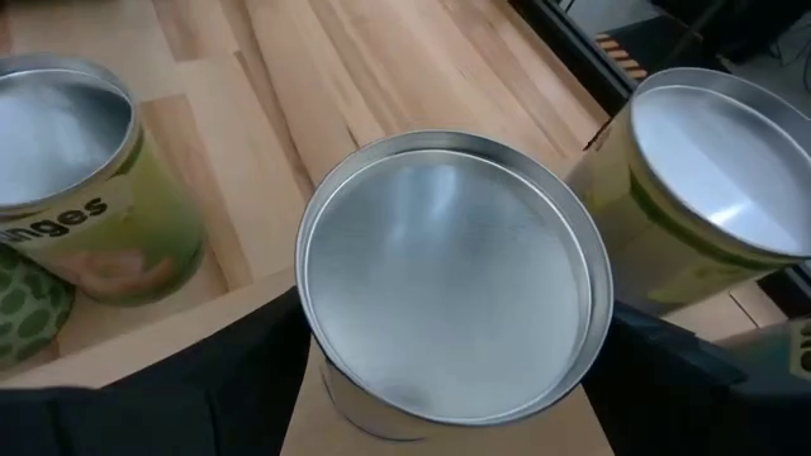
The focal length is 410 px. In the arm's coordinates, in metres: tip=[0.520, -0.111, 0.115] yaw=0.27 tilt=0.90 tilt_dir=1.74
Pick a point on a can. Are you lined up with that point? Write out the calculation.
Can: pixel (451, 294)
Where the gripper would land if lowered vertically: (441, 298)
Error right in the picture ≈ -0.003 m
Error up in the picture ≈ -0.007 m
Picture right, in the arm's axes = (cos(yaw), sin(yaw)) = (cos(0.27), sin(0.27)) = (0.964, 0.267)
Picture up, in the arm's axes = (-sin(yaw), cos(yaw)) = (-0.267, 0.964)
Move = error right · picture right + error up · picture up = -0.003 · (0.964, 0.267) + (-0.007) · (-0.267, 0.964) = (-0.001, -0.008) m
New position = tip + move = (0.520, -0.111) + (-0.001, -0.008) = (0.519, -0.119) m
Length of the move = √((-0.001)² + (-0.008)²) = 0.008 m
Lined up (within 0.02 m)? 0.008 < 0.02, so yes
